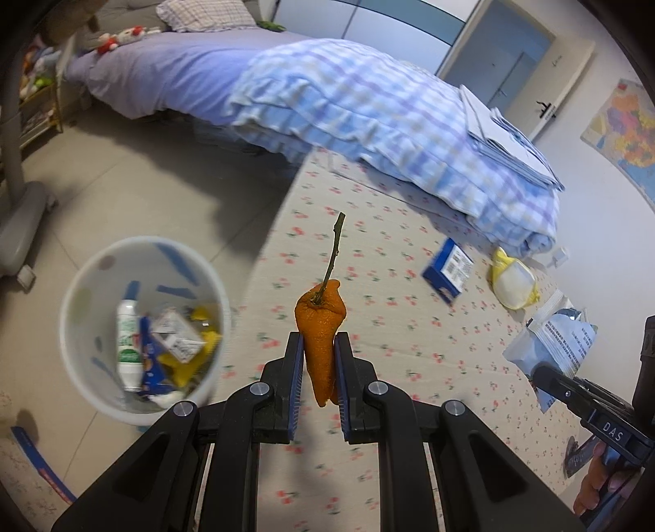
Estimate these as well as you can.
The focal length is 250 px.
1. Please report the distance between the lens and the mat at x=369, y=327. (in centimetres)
Roughly 26.0 cm from the viewpoint.
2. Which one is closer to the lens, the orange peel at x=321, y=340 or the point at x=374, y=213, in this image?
Pretty sure it's the orange peel at x=321, y=340.
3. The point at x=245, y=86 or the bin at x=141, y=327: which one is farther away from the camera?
Farther: the point at x=245, y=86
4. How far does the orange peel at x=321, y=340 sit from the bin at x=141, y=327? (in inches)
About 11.2 in.
